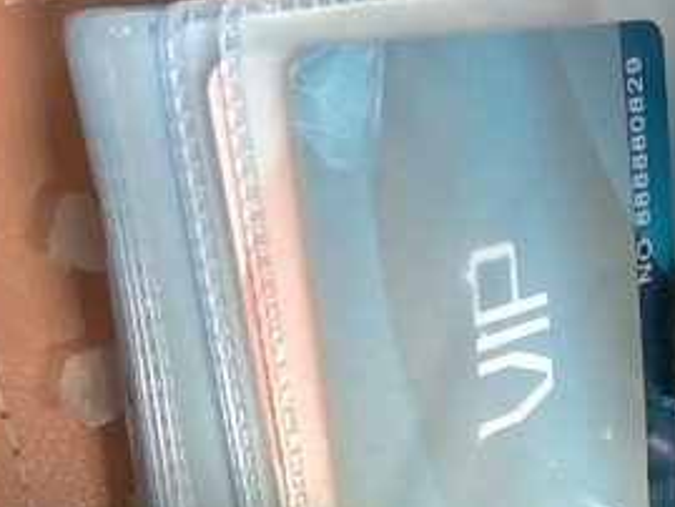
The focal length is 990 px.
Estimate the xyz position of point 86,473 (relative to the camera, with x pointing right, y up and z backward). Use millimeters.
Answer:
(-21, -18, -81)

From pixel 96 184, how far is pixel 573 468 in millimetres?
66

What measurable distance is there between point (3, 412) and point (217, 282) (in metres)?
0.020

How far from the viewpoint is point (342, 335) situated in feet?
0.299

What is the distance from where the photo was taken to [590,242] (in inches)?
4.43

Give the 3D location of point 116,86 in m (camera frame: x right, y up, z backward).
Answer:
(-0.017, 0.013, -0.077)

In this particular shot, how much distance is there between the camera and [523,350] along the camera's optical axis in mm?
107

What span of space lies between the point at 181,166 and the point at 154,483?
0.026 metres

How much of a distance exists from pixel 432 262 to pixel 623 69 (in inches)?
1.48

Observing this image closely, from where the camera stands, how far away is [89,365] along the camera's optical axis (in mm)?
82

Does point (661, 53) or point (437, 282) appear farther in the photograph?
point (661, 53)

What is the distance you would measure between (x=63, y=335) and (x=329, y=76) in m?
0.032

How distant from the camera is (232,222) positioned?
8.3 centimetres

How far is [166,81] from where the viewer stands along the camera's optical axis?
80mm

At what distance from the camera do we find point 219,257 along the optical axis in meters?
0.083

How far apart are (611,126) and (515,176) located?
18 millimetres

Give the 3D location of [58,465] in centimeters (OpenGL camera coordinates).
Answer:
(-2.2, -1.7, -7.9)

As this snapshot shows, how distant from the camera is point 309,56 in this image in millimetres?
88

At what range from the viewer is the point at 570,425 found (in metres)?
0.113

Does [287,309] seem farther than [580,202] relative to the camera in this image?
No
